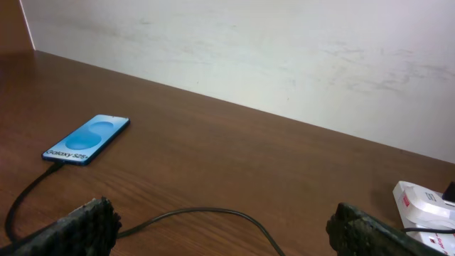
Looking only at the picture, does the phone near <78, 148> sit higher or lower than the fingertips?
Higher
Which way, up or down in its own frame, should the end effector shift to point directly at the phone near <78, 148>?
down
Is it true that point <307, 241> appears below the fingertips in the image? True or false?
True
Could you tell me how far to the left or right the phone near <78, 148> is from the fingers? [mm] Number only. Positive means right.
-249
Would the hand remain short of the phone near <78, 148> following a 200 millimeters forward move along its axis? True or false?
True
